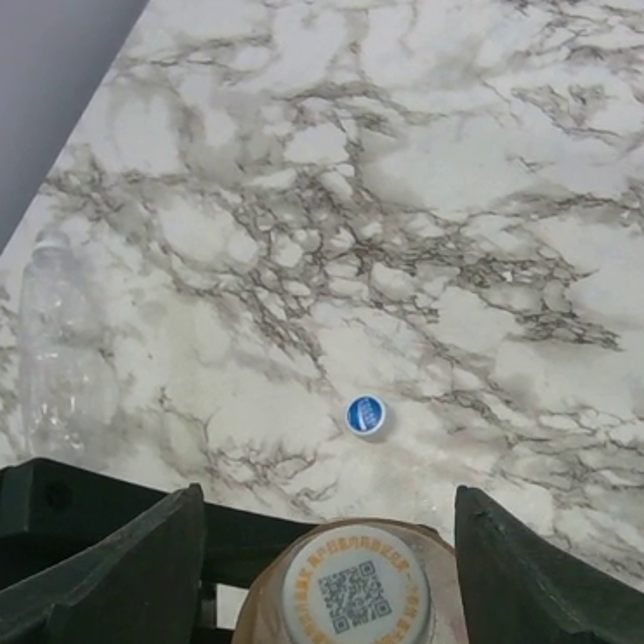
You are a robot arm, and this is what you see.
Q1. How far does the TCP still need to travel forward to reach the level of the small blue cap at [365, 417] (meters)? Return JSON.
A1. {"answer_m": 0.22}

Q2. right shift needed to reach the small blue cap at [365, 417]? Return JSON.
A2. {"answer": true}

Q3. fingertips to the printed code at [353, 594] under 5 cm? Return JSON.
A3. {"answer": true}

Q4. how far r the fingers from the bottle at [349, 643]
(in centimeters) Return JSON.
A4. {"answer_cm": 3}

